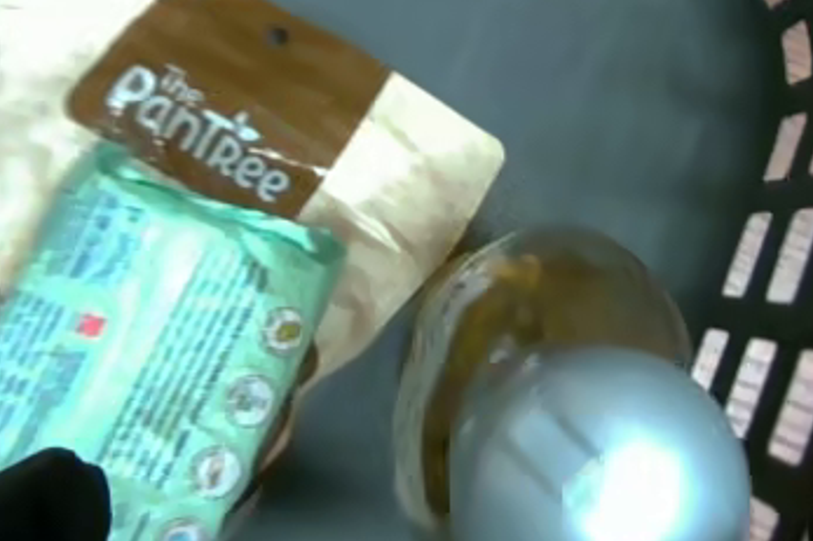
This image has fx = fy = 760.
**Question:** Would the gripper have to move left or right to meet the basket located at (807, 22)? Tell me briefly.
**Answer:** Should be right.

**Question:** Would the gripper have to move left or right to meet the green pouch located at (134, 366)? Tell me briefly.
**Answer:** Should be left.

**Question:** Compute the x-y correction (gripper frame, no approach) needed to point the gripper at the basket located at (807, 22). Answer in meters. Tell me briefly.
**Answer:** The gripper should go 0.102m right and 0.029m up.

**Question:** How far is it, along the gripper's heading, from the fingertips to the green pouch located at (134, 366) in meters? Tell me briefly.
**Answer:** That'd be 0.080m.

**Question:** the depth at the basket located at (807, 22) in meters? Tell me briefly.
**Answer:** 0.216m from the camera.

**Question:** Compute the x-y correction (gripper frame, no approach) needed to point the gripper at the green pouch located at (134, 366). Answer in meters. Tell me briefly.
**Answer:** It's 0.076m left and 0.040m down.

